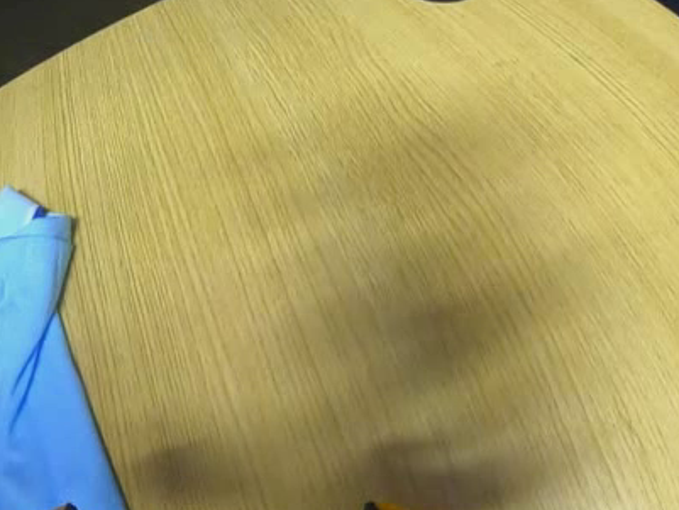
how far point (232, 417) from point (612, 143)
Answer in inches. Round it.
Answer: 10 in
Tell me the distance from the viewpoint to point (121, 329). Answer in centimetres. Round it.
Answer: 27 cm
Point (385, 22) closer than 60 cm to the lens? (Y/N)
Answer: Y
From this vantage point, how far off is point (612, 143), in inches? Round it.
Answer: 10 in
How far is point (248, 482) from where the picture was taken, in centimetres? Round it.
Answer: 21 cm
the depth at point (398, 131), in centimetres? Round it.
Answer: 30 cm
